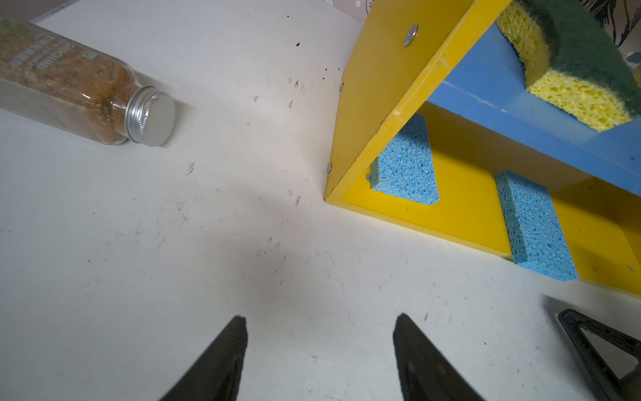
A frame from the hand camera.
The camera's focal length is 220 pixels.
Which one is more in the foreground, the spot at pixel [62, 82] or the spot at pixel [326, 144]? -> the spot at pixel [62, 82]
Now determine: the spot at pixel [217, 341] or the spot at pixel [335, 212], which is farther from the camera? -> the spot at pixel [335, 212]
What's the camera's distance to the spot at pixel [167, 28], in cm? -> 25.9 cm
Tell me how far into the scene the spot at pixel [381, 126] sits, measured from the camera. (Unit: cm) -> 13.8 cm
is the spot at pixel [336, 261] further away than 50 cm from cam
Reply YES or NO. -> NO
